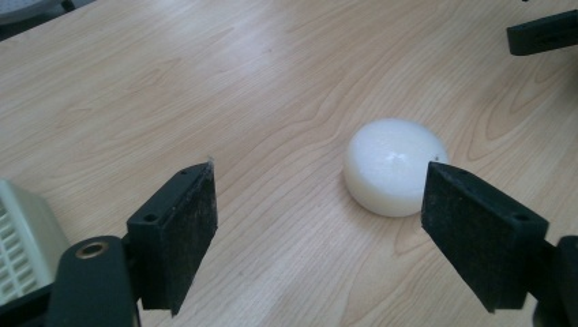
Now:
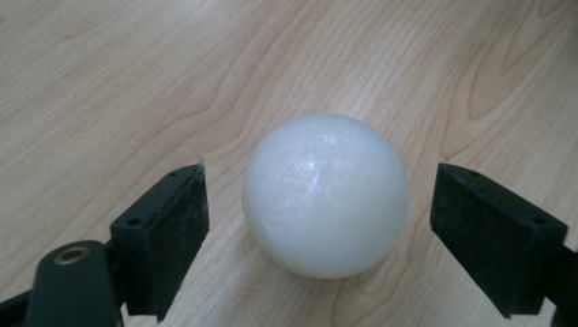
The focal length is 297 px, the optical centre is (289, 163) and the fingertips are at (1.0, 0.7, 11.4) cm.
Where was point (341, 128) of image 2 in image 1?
[409, 127]
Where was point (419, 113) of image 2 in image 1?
[452, 133]
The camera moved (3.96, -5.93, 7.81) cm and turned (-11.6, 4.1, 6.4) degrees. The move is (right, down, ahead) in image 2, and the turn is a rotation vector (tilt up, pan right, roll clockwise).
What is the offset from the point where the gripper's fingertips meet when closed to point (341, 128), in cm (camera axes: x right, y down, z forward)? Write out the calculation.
In image 1: (409, 127)
Lens distortion: small
Corrected for the turn = (409, 127) rotated by (11.6, -4.1, -6.4) degrees = (382, 53)
Disparity in y = 53 − 128 = -75 px
Pixels from centre = 53 − 163 = -110 px
Depth = (focal length × move down − pixels from centre × move ahead) ÷ disparity = (297 × (-5.93) − (-110) × 7.81) ÷ (-75) = (-1761.21 − (-859.1)) ÷ (-75) = -902.11 ÷ (-75) = 12.0 cm
Right of the camera = (x − centre x) × depth ÷ focal length = (341 − 289) × 12.0 ÷ 297 = 2.1 cm
Down from the camera = (y − centre y) × depth ÷ focal length = (128 − 163) × 12.0 ÷ 297 = -1.4 cm
Offset = (right, down, depth) − fingertips = (2.1, -1.4, 12.0) − (1.0, 0.7, 11.4) = (1.1, -2.1, 0.6) cm
Between the fingers? no
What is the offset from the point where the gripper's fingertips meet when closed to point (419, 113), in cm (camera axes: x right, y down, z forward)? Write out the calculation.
In image 1: (452, 133)
Lens distortion: small
Corrected for the turn = (452, 133) rotated by (11.6, -4.1, -6.4) degrees = (425, 55)
Disparity in y = 55 − 113 = -58 px
Pixels from centre = 55 − 163 = -108 px
Depth = (focal length × move down − pixels from centre × move ahead) ÷ disparity = (297 × (-5.93) − (-108) × 7.81) ÷ (-58) = (-1761.21 − (-843.48)) ÷ (-58) = -917.73 ÷ (-58) = 15.8 cm
Right of the camera = (x − centre x) × depth ÷ focal length = (419 − 289) × 15.8 ÷ 297 = 6.9 cm
Down from the camera = (y − centre y) × depth ÷ focal length = (113 − 163) × 15.8 ÷ 297 = -2.7 cm
Offset = (right, down, depth) − fingertips = (6.9, -2.7, 15.8) − (1.0, 0.7, 11.4) = (5.9, -3.4, 4.4) cm
Between the fingers? no
